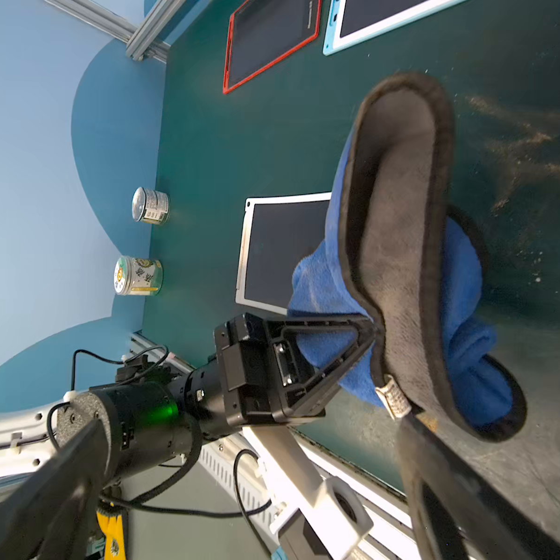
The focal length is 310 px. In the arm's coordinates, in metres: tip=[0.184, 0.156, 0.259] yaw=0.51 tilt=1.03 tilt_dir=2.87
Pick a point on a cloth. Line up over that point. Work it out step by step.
Cloth: pixel (482, 391)
Where the gripper would land: (421, 390)
Offset right in the picture ≈ 0.020 m
Offset up in the picture ≈ -0.002 m
Picture right, in the arm's axes = (cos(yaw), sin(yaw)) = (cos(0.51), sin(0.51)) = (0.873, 0.488)
Picture up, in the arm's axes = (-sin(yaw), cos(yaw)) = (-0.488, 0.873)
Move = offset right · picture right + offset up · picture up = 0.020 · (0.873, 0.488) + (-0.002) · (-0.488, 0.873) = (0.018, 0.008) m
New position = tip + move = (0.184, 0.156) + (0.018, 0.008) = (0.202, 0.164) m
Length of the move = √(0.018² + 0.008²) = 0.01970 m
Lined up already (within 0.02 m)? 0.01970 < 0.02, so yes
